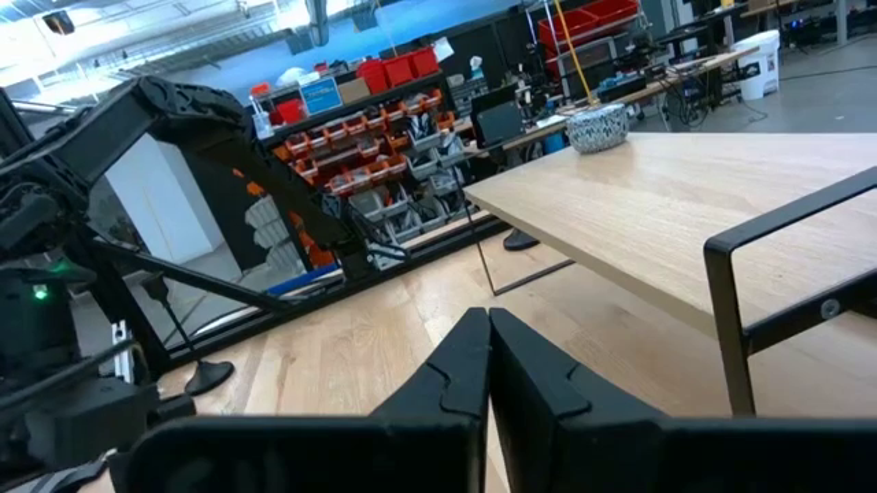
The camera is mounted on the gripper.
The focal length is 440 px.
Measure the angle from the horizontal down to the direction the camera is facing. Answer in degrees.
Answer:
18
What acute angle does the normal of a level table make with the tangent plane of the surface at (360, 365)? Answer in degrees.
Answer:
90
